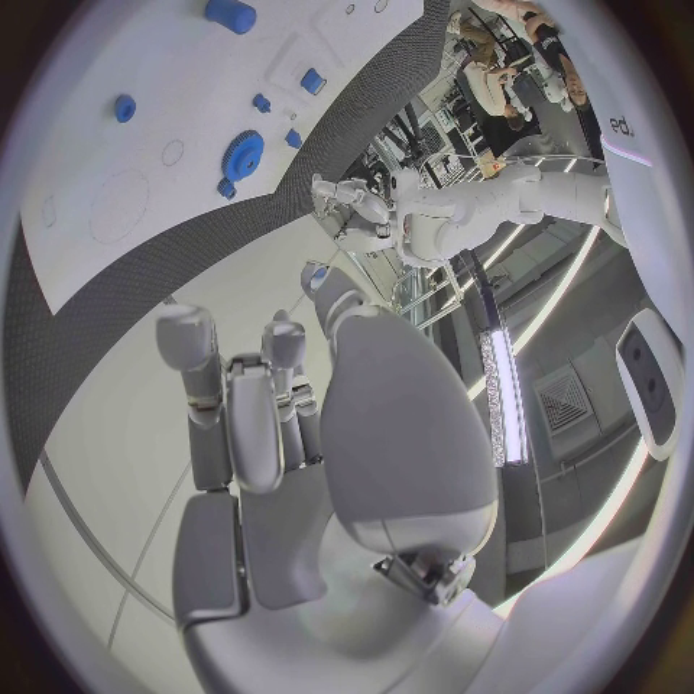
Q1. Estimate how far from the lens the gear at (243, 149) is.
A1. Roughly 6.9 inches.

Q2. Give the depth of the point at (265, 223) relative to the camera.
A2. Roughly 18.1 inches.

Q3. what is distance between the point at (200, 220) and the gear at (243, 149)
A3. Roughly 4.7 inches.

